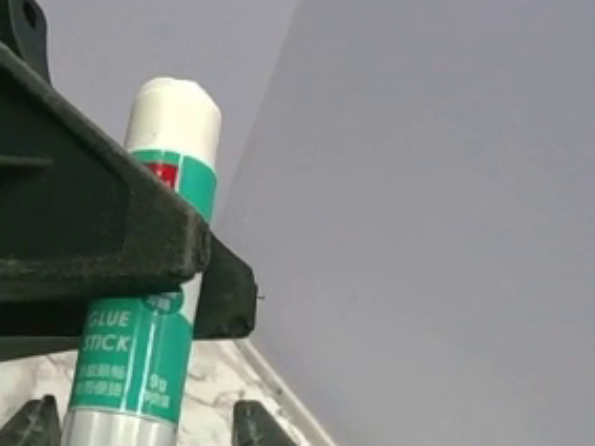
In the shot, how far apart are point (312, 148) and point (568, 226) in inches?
11.16

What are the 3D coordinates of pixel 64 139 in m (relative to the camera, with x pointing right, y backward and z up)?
(-0.042, -0.146, 0.015)

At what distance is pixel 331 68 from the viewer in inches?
32.10

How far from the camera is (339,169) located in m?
0.811

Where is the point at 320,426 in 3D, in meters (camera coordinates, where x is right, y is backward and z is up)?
(0.023, -0.830, -0.206)

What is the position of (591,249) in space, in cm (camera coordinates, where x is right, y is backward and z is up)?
(20.8, -62.2, -2.1)

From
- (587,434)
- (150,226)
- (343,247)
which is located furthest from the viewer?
(343,247)

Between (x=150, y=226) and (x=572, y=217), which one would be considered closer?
(x=150, y=226)

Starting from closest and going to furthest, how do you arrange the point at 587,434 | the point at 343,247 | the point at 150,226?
the point at 150,226 → the point at 587,434 → the point at 343,247

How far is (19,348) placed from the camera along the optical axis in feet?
0.546

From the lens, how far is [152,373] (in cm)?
13.1

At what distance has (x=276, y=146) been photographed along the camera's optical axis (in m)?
0.877

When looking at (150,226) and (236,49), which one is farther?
(236,49)

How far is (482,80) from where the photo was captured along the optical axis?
0.690m

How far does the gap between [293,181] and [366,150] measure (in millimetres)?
105

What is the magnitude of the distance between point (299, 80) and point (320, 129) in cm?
5.9

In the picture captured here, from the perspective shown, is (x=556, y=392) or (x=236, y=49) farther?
(x=236, y=49)

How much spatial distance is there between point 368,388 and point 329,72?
30.3cm

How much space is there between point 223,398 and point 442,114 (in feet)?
1.092

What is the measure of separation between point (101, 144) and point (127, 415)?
47mm

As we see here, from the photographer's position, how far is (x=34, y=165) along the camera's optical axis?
14.4cm

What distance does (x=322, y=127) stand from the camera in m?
0.827

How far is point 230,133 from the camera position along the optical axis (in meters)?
0.894
